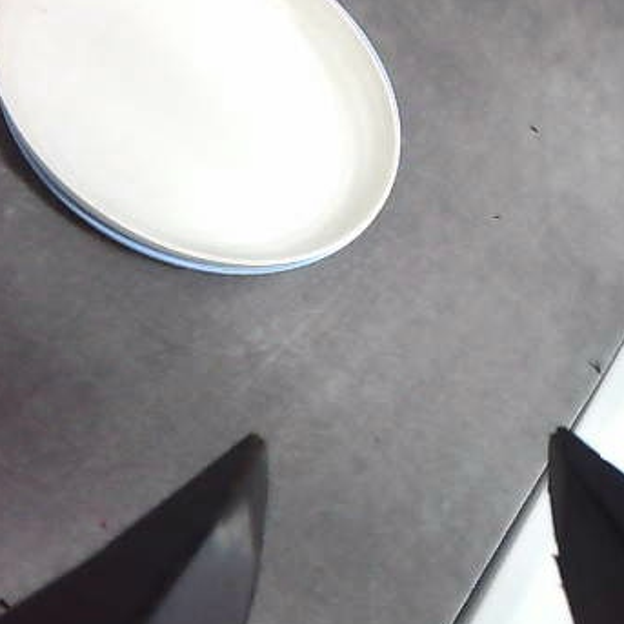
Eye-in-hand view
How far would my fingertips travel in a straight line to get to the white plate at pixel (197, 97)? About 34 cm.
